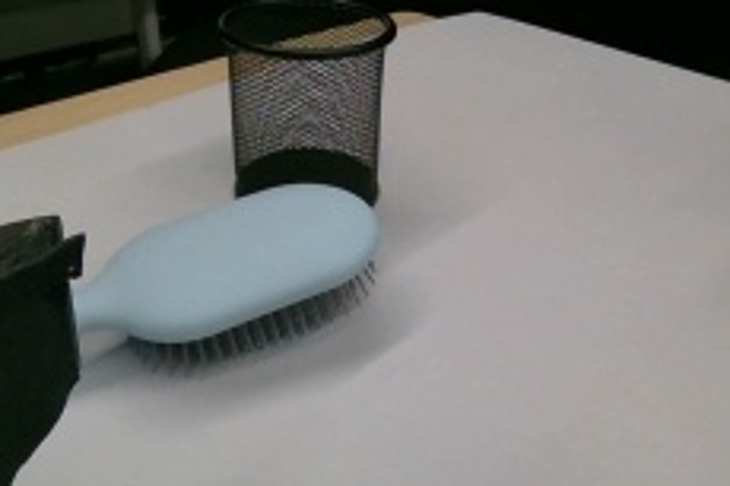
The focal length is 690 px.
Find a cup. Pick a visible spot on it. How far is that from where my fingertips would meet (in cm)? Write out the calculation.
Where the fingertips would meet: at (426, 253), depth ≈ 11.2 cm
Cup: at (277, 87), depth ≈ 32.8 cm
Ahead = object depth − fingertip depth = 32.8 − 11.2 = 21.6 cm
Right of the fingertips ≈ -5.1 cm
Down from the fingertips ≈ -7.5 cm
Total distance = √(ahead² + right² + down²) = √(21.6² + (-5.1)² + (-7.5)²) = 23.4 cm
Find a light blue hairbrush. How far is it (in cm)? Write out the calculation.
Pixel: (236, 277)
Edges: (205, 209), (252, 351)
Span in the image = √((252 − 205)² + (351 − 209)²) = 150 px
Real span ≈ 6.4 cm
Depth = focal length × real span / span in the image = 690 × 6.4 / 150 = 29.4 cm
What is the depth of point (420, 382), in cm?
28.1
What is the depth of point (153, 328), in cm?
25.8
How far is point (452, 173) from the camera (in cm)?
43.0
